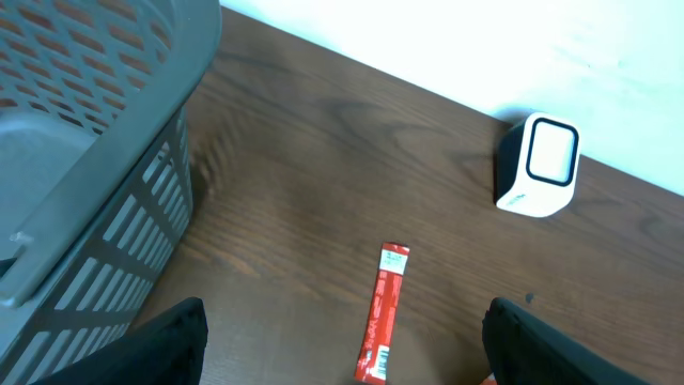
(1) Of the left or right border of the picture, which does the white barcode scanner sit away from?
Solution: left
(2) Which vertical rule-of-thirds line is the white barcode scanner farther from: right or left?
Solution: left
(3) Compared with the spot now at the image centre, does the basket at (105, 60) slip out of the picture later or earlier when the camera turns right?
Solution: earlier
